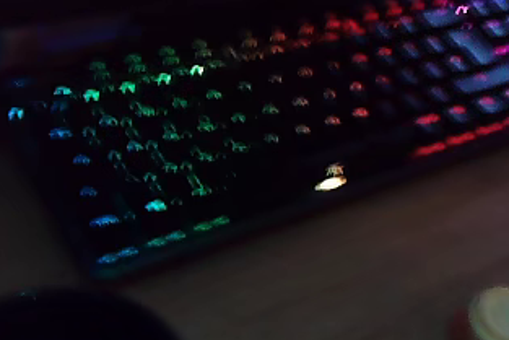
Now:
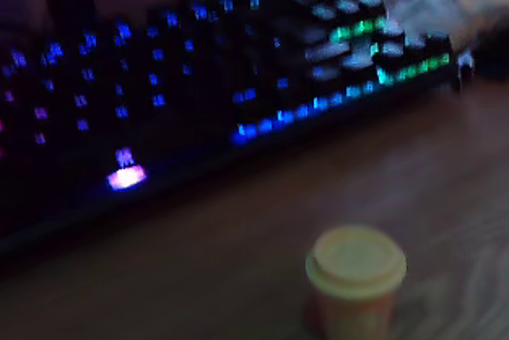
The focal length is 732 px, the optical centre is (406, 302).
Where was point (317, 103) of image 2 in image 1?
[481, 129]
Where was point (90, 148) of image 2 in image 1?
[309, 159]
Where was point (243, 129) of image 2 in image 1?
[420, 149]
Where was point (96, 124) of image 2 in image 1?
[314, 131]
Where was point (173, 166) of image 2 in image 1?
[363, 174]
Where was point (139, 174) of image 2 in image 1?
[338, 182]
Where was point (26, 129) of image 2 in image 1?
[263, 126]
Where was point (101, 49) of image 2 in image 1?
[319, 48]
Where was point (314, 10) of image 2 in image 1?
[488, 24]
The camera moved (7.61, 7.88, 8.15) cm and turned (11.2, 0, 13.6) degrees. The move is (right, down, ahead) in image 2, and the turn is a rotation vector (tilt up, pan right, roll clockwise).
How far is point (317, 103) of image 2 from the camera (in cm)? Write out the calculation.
In image 1: (481, 129)
Lens distortion: small
Corrected for the turn = (481, 129) rotated by (-11.2, 0, -13.6) degrees = (454, 262)
Parallax in y = 262 − 103 = 159 px
Pixels from centre = 262 − 302 = -40 px
Depth = (focal length × move down − pixels from centre × move ahead) / parallax = (732 × 7.88 − (-40) × 8.15) / 159 = (5768.16 − (-326)) / 159 = 6094.16 / 159 = 38.3 cm
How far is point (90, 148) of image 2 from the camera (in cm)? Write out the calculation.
In image 1: (309, 159)
Lens distortion: small
Corrected for the turn = (309, 159) rotated by (-11.2, 0, -13.6) degrees = (297, 329)
Parallax in x = 297 − 90 = 207 px
Pixels from centre = 297 − 406 = -109 px
Depth = (focal length × move right − pixels from centre × move ahead) / parallax = (732 × 7.61 − (-109) × 8.15) / 207 = (5570.52 − (-888.35)) / 207 = 6458.87 / 207 = 31.2 cm
